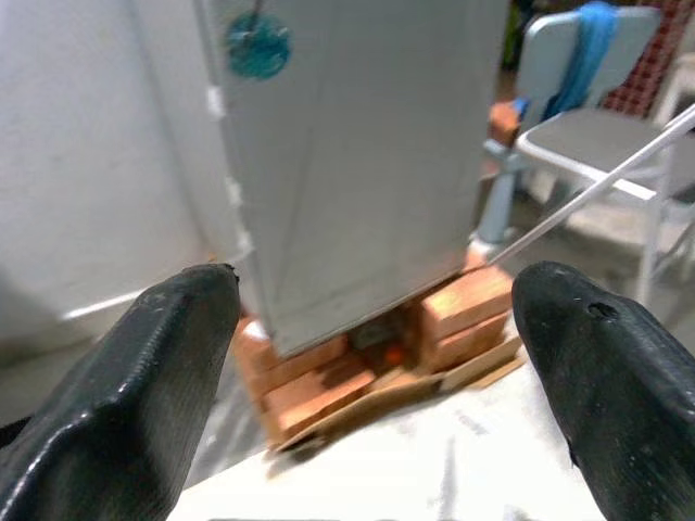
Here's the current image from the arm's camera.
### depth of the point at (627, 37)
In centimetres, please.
104.7

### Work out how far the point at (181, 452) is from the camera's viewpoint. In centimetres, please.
7.2

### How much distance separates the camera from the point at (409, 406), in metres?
0.917

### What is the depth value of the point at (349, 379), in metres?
0.896

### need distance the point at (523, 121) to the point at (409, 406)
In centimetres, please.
78.7

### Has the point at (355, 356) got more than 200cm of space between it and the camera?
No

